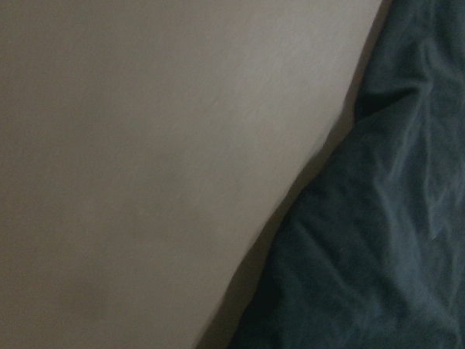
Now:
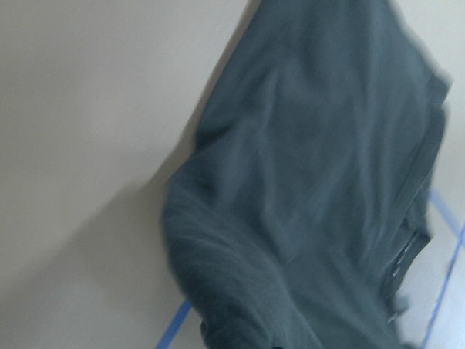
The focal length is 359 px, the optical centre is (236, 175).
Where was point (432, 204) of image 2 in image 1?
out of view
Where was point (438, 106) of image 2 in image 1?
out of view
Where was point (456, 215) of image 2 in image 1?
out of view
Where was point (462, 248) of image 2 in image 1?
out of view
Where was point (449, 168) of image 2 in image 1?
out of view
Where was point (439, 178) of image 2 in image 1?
out of view
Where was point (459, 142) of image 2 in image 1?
out of view
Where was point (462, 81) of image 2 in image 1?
out of view
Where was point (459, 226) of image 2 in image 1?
out of view
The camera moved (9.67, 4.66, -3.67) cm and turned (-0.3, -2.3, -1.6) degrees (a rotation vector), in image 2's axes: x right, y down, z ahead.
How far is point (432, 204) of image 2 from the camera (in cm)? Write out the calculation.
In image 1: out of view, so can't triangulate
Depth: about 52.7 cm
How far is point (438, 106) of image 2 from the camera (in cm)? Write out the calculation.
In image 1: out of view, so can't triangulate
Depth: about 49.2 cm
